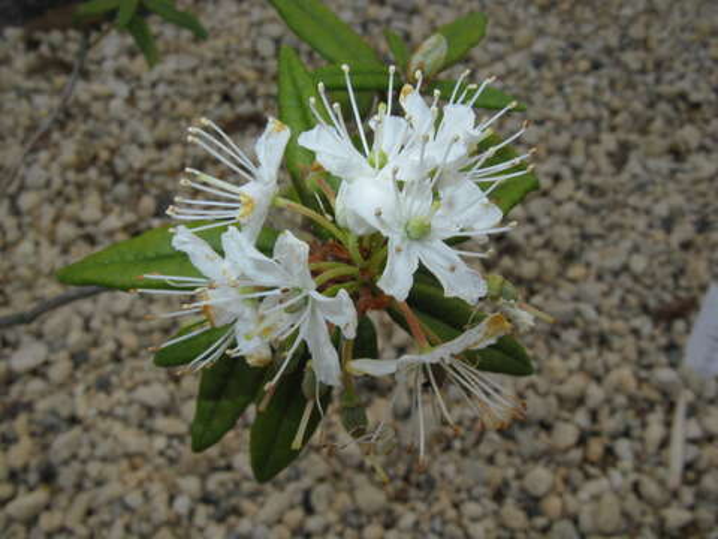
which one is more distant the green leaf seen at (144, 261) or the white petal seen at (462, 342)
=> The more distant is the green leaf.
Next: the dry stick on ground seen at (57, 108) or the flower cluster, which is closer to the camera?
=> The flower cluster is the nearer one.
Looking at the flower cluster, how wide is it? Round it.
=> I'd put it at 2 in.
